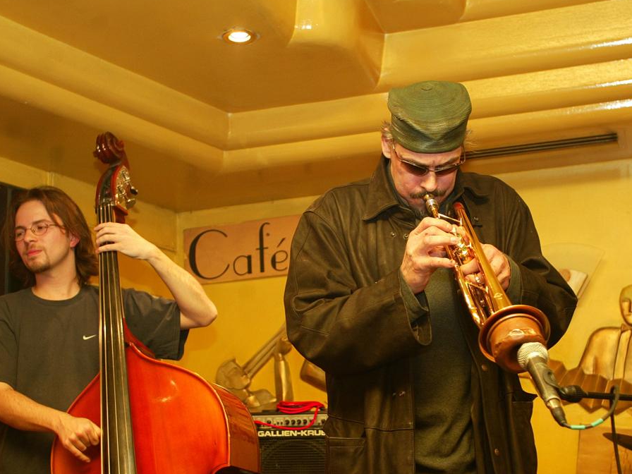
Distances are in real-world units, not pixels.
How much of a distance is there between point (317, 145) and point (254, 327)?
4.38 ft

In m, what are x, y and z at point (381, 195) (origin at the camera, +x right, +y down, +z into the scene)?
(0.17, -0.11, 2.38)

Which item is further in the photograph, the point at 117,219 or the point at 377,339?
the point at 117,219

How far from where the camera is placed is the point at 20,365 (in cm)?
301

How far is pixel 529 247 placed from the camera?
236 cm

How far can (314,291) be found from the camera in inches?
87.5

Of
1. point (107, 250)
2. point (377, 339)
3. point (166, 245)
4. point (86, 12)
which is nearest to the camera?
point (377, 339)

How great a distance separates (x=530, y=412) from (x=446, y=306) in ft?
1.08

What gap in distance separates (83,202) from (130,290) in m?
1.81

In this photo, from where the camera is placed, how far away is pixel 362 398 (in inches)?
86.6

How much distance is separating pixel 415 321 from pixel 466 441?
0.33 m

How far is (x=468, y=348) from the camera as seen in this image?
219 centimetres

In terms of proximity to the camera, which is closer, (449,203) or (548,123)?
(449,203)

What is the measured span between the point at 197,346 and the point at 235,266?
0.53 meters

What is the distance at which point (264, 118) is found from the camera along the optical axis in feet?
15.3

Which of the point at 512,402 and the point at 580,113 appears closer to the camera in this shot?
the point at 512,402

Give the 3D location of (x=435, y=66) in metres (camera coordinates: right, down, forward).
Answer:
(0.59, -0.83, 4.36)

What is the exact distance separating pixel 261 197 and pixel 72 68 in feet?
5.97

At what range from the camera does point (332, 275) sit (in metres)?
2.26

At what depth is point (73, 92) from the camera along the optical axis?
12.7 feet

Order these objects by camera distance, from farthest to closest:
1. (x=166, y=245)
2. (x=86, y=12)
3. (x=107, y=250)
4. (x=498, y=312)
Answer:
(x=166, y=245) > (x=86, y=12) > (x=107, y=250) > (x=498, y=312)

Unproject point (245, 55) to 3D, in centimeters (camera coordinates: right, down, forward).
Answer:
(-31, -81, 399)

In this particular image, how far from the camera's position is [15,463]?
9.59 feet
